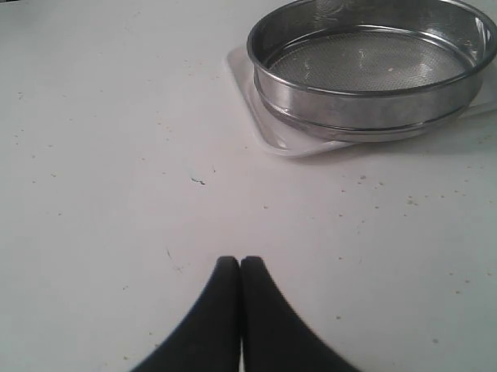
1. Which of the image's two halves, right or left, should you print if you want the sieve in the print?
Right
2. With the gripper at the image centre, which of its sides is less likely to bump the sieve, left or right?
Left
